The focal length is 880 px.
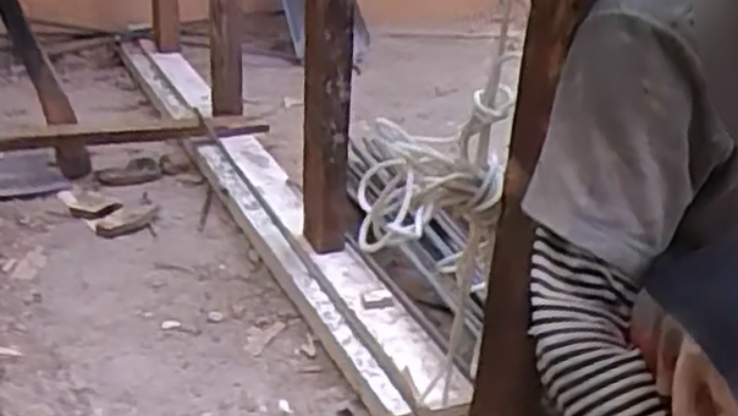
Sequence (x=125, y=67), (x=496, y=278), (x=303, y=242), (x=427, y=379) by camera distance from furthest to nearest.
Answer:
(x=125, y=67) > (x=303, y=242) > (x=427, y=379) > (x=496, y=278)

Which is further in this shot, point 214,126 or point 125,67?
point 125,67

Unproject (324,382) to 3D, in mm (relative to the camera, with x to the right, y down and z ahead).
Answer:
(-59, 232, 1163)

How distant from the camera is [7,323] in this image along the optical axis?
3.947ft

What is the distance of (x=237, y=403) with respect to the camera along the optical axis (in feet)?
3.67

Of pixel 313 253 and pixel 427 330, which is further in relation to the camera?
pixel 313 253

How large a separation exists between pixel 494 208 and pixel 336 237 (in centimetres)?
46.7

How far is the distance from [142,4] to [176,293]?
0.75m

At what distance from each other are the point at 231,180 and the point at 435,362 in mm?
559

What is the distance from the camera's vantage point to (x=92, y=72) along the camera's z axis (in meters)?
1.94

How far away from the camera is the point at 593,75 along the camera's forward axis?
70.9cm

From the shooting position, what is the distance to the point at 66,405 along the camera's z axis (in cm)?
108.4

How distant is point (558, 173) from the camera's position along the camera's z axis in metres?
0.67

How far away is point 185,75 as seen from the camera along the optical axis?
6.011ft

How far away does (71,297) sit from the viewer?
1.26m

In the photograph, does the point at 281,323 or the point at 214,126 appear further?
the point at 214,126

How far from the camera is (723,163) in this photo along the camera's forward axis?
67.6 cm

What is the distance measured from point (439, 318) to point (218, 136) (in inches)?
22.10

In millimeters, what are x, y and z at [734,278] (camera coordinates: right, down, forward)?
(227, 43, 537)

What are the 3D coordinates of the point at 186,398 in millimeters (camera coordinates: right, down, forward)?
(-233, 242, 1120)

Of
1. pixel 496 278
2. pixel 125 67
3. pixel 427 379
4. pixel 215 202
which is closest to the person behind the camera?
pixel 496 278

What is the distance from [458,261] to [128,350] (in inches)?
18.47

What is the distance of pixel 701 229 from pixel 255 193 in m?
0.87
